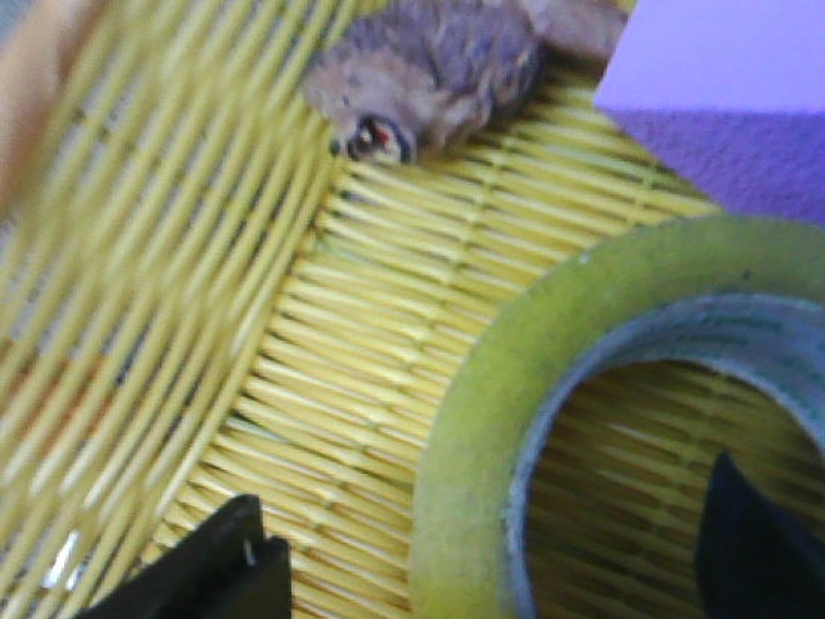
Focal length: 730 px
> Left or right of the claw is the purple wedge sponge at pixel x=809, y=111?
Right.
> Left or right of the claw is the tape at pixel x=798, y=310?
Right.
> Left or right of the claw is the yellow woven plastic basket at pixel x=241, y=310?
Left.
> In the wrist-mounted camera's picture, how far above or below the tool's aim does the purple wedge sponge at pixel x=809, y=111 appear?
6.4 cm up.
